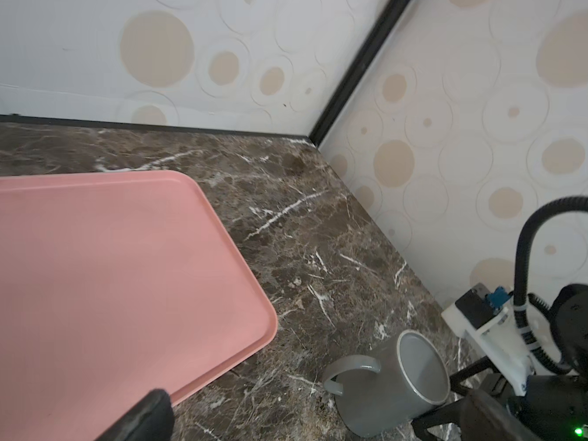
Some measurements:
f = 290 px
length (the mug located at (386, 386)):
13.3 cm.
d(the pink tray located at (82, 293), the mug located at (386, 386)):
31.2 cm.
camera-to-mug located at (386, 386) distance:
30.5 cm.
